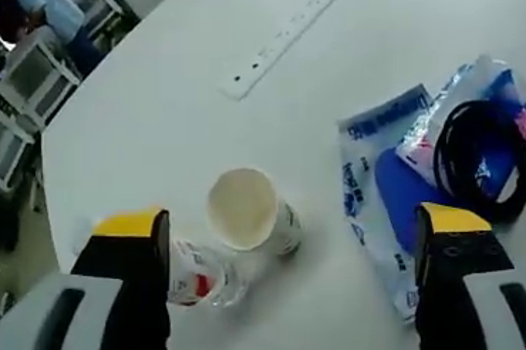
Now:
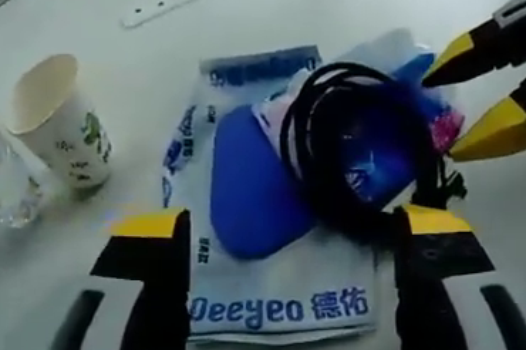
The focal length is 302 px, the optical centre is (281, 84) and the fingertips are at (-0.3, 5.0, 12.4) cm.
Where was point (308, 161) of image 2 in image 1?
[454, 180]
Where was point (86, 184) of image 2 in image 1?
[288, 250]
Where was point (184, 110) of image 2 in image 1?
[340, 166]
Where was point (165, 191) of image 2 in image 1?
[358, 234]
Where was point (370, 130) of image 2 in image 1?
[482, 144]
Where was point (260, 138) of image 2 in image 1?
[411, 173]
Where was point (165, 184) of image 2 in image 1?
[356, 229]
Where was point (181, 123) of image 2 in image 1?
[343, 177]
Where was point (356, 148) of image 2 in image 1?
[477, 161]
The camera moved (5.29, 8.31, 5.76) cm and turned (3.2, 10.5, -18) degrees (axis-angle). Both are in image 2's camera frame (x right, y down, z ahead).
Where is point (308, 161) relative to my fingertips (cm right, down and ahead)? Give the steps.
In image 1: (454, 180)
Lens distortion: too large to triangulate
Estimated depth ≈ 14.4 cm
Right of the camera = (x - centre x) · depth / focal length = (308 - 281) · 14.4 / 302 = 1.3 cm
Down from the camera = (y - centre y) · depth / focal length = (161 - 84) · 14.4 / 302 = 3.7 cm
Offset = (right, down, depth) - fingertips = (1.3, 3.7, 14.4) - (-0.3, 5.0, 12.4) = (1.6, -1.3, 2.0) cm
If I closed now, would that point be between the fingertips? no
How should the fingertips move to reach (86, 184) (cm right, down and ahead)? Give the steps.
In image 1: (288, 250)
Lens distortion: too large to triangulate
Estimated depth ≈ 17.4 cm
Right of the camera ≈ -14.1 cm
Down from the camera ≈ 7.2 cm
Offset = (right, down, depth) - fingertips = (-14.1, 7.2, 17.4) - (-0.3, 5.0, 12.4) = (-13.8, 2.2, 5.0) cm
If I closed now, would that point be between the fingertips? no
